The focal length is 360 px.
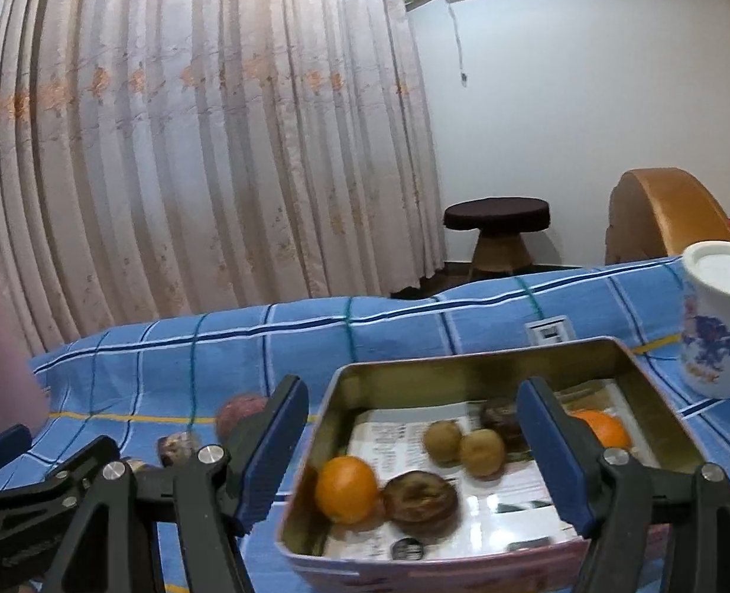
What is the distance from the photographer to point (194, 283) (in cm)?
117.0

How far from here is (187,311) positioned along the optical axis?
1.138 m

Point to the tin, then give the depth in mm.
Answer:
[405,385], 253 mm

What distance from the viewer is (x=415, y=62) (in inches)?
79.97

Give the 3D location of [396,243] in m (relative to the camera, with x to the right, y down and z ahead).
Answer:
(0.180, -0.309, 2.094)

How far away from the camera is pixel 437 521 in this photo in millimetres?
154

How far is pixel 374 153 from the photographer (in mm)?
1898

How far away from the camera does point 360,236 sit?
1.827 metres

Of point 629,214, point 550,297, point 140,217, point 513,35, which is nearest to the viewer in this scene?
point 550,297

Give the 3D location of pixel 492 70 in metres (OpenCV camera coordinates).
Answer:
(0.789, -1.478, 1.920)

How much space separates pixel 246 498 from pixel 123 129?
1205 mm

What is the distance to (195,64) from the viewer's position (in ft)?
3.189

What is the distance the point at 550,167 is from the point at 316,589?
7.964 feet

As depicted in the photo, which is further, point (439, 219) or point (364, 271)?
point (439, 219)

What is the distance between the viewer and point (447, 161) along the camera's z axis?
2334 millimetres

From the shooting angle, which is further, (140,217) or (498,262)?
(498,262)

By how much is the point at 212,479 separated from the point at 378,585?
0.337 feet

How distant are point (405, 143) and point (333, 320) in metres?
2.003
